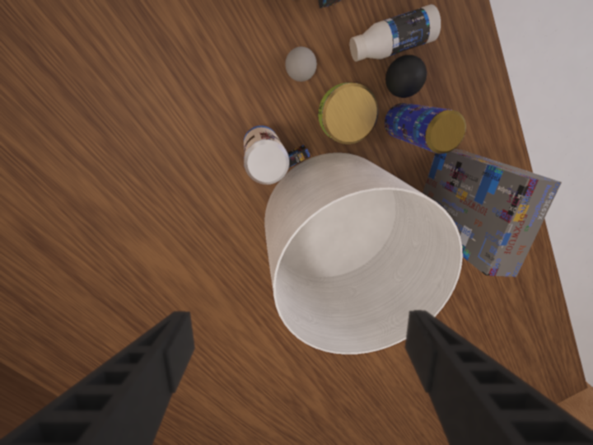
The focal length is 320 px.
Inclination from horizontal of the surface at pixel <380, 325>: 90 degrees
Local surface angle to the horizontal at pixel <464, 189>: 90 degrees
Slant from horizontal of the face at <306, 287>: 89 degrees
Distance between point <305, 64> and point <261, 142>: 13.9 cm
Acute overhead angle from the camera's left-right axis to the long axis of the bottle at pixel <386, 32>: 17 degrees
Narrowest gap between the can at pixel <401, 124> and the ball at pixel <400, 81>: 1.0 cm
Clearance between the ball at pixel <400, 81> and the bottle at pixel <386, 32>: 0.5 cm
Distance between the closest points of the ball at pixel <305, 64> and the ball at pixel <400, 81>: 10.3 cm
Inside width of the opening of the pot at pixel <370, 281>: 23.9 cm
